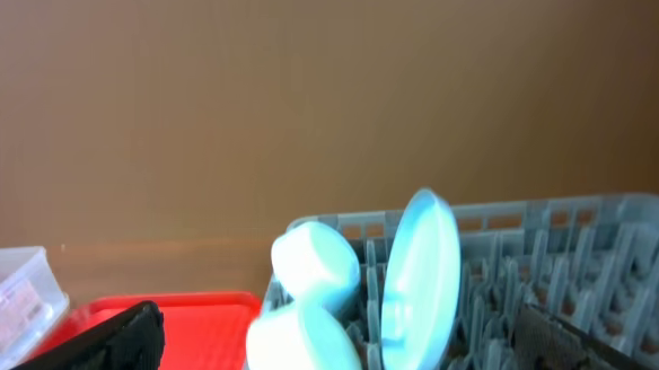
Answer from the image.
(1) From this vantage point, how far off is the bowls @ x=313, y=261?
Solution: about 16.2in
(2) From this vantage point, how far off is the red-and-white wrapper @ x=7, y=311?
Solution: about 18.6in
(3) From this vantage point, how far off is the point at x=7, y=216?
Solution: about 28.4in
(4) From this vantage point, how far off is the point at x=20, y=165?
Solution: about 26.2in
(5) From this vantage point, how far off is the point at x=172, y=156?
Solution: about 24.9in
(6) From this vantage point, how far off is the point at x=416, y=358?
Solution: about 11.5in
